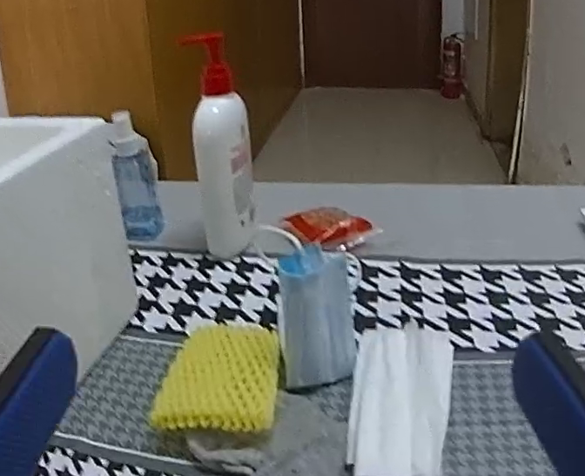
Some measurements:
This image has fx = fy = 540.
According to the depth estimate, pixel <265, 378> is 32 centimetres from the camera.
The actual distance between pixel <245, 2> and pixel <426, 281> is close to 225 centimetres.
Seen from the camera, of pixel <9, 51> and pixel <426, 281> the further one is pixel <9, 51>.
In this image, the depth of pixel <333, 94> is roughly 377 centimetres.
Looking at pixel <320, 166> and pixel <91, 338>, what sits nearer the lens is pixel <91, 338>.
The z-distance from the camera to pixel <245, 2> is 234 centimetres.
